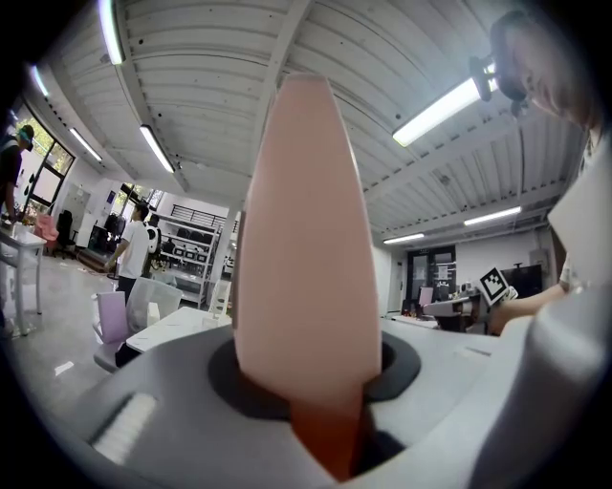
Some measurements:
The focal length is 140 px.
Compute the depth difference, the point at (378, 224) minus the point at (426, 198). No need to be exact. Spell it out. One hundred sixty-two centimetres.
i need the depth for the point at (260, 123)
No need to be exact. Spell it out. One hundred thirty-one centimetres.
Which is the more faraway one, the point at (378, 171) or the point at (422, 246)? The point at (422, 246).
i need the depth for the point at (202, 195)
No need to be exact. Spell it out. Three hundred thirty-four centimetres.
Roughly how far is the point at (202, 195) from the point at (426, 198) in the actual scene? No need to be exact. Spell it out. Five hundred thirty-three centimetres.
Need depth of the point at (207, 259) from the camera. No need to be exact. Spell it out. Two hundred seventy-eight centimetres.
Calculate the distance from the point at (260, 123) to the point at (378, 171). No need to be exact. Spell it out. One hundred seventy-nine centimetres.
